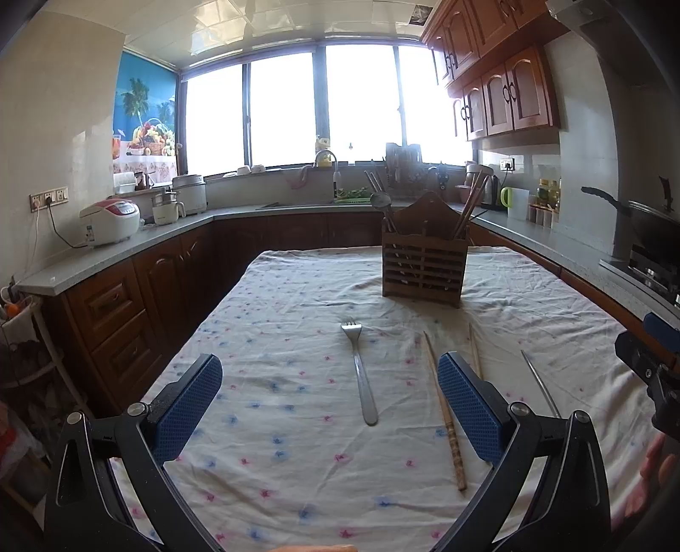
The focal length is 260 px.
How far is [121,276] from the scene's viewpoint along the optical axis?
769mm

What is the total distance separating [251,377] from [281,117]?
221.6 cm

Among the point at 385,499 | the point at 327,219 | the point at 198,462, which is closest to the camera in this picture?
the point at 385,499

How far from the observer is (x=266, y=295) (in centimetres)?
48.2

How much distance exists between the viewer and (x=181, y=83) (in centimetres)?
169.4

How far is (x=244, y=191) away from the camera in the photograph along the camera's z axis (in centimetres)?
195.7

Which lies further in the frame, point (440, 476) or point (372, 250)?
point (372, 250)

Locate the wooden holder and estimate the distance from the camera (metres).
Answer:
(425, 266), 0.412 metres

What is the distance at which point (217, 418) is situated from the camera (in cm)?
21.5

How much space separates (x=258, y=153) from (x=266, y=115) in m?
0.361

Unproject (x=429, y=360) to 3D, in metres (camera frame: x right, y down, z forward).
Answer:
(0.123, 0.098, 0.287)

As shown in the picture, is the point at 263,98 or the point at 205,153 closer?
the point at 263,98

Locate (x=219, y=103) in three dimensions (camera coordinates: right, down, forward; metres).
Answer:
(-0.976, -1.588, 1.843)

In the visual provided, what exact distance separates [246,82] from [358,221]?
170.4 centimetres

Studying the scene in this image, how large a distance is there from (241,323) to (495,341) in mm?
377

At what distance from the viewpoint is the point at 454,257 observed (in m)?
0.380

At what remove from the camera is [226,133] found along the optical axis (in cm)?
195.3

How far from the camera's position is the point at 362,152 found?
6.335 feet

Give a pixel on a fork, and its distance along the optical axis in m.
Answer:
(359, 370), 0.284 m
